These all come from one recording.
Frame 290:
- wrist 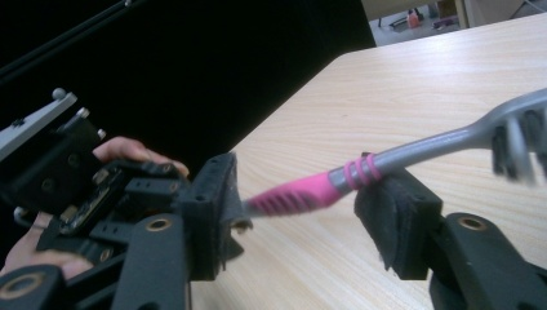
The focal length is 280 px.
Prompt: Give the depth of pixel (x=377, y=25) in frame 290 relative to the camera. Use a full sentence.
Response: In camera coordinates, pixel (x=377, y=25) in frame 290 has a depth of 251.2 cm.

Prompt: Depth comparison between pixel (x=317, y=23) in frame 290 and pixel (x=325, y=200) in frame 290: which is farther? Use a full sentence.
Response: Between pixel (x=317, y=23) in frame 290 and pixel (x=325, y=200) in frame 290, the more distant from the lens is pixel (x=317, y=23) in frame 290.

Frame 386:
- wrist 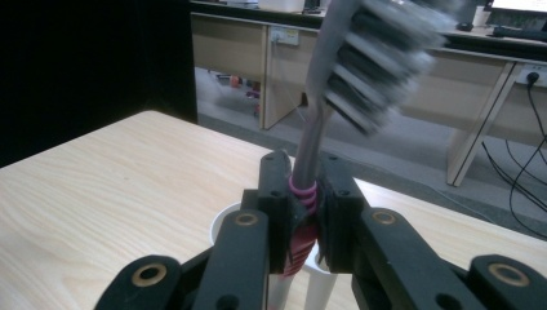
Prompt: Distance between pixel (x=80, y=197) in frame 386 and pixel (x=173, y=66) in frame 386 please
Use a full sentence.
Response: In the real scene, pixel (x=80, y=197) in frame 386 and pixel (x=173, y=66) in frame 386 are separated by 112.3 cm, point to point.

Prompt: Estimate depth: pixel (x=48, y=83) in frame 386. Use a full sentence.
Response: The depth at pixel (x=48, y=83) in frame 386 is 107.8 cm.

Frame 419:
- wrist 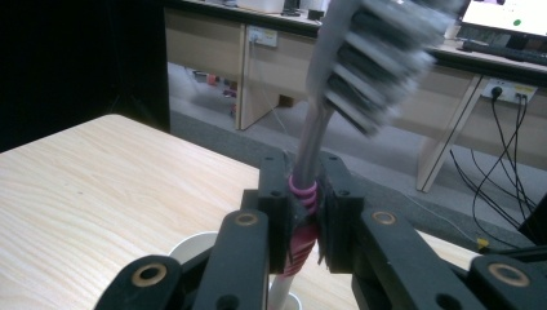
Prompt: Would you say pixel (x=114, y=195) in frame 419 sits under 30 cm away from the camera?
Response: no

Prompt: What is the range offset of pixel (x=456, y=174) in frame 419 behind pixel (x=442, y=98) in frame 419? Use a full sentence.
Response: How much farther pixel (x=456, y=174) in frame 419 is than pixel (x=442, y=98) in frame 419 from the camera: 42.5 cm.

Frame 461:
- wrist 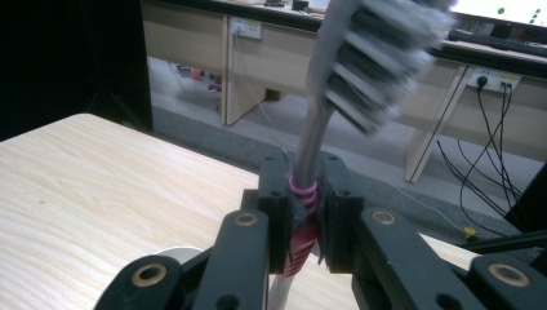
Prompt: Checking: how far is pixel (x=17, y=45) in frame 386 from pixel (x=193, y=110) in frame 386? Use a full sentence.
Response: From pixel (x=17, y=45) in frame 386 to pixel (x=193, y=110) in frame 386 it is 71.1 cm.

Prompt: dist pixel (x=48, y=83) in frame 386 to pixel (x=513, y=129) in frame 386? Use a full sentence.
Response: The Euclidean distance from pixel (x=48, y=83) in frame 386 to pixel (x=513, y=129) in frame 386 measures 196.3 cm.

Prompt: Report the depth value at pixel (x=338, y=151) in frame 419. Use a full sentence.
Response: From the look of it, pixel (x=338, y=151) in frame 419 is 182.1 cm from the camera.

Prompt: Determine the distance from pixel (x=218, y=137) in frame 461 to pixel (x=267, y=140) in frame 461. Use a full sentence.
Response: Pixel (x=267, y=140) in frame 461 lies at a distance from pixel (x=218, y=137) in frame 461 of about 29.8 cm.

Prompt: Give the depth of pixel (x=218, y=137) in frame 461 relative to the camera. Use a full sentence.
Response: Pixel (x=218, y=137) in frame 461 is at a depth of 169.8 cm.

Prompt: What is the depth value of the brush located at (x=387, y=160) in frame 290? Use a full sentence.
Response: Looking through the camera, the brush located at (x=387, y=160) in frame 290 is about 8.0 cm away.

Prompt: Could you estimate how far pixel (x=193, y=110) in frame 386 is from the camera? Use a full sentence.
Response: The distance between the lens and pixel (x=193, y=110) in frame 386 is 149.1 cm.

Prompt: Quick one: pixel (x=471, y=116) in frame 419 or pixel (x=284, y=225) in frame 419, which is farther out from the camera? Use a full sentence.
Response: Between pixel (x=284, y=225) in frame 419 and pixel (x=471, y=116) in frame 419, the greater distance from the camera belongs to pixel (x=471, y=116) in frame 419.

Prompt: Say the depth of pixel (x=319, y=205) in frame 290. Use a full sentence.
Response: The depth of pixel (x=319, y=205) in frame 290 is 10.9 cm.

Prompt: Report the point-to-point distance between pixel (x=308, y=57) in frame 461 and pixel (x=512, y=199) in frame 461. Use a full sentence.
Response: The vector from pixel (x=308, y=57) in frame 461 to pixel (x=512, y=199) in frame 461 has a length of 112.0 cm.

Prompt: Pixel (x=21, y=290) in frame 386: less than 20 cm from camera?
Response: no

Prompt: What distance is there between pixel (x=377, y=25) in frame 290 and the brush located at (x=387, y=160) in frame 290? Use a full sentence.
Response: As the crow flies, pixel (x=377, y=25) in frame 290 to the brush located at (x=387, y=160) in frame 290 is 284.7 cm.

